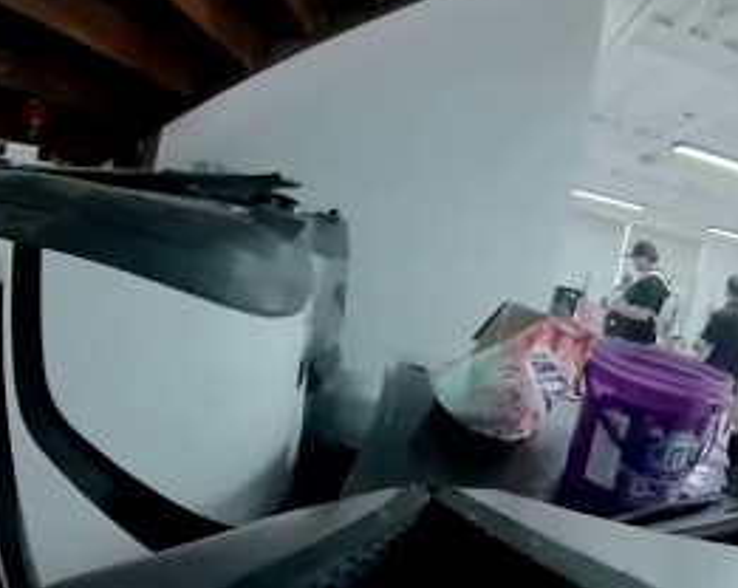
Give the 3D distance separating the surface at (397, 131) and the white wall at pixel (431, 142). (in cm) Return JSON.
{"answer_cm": 14}
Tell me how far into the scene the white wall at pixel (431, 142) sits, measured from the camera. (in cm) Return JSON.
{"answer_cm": 158}
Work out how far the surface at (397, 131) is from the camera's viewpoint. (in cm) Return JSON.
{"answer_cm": 159}
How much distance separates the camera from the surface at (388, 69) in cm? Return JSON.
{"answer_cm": 154}
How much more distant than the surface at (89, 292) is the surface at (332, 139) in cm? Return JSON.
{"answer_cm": 121}
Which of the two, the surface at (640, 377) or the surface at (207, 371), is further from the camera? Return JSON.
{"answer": "surface at (207, 371)"}
